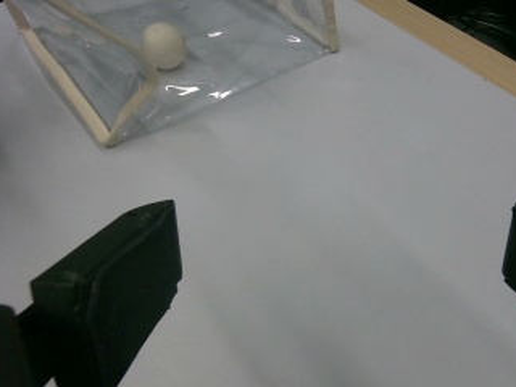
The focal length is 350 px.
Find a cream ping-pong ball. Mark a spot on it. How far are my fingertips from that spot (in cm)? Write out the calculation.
Where the fingertips would meet: at (340, 213), depth ≈ 11.2 cm
Cream ping-pong ball: at (163, 44), depth ≈ 33.2 cm
Forward = object depth − fingertip depth = 33.2 − 11.2 = 22.0 cm
Right of the fingertips ≈ -15.0 cm
Down from the fingertips ≈ -14.8 cm
Distance = √(forward² + right² + down²) = √(22.0² + (-15.0)² + (-14.8)²) = 30.5 cm
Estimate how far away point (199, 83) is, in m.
0.328
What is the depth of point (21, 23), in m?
0.348
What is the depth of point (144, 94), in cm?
26.3
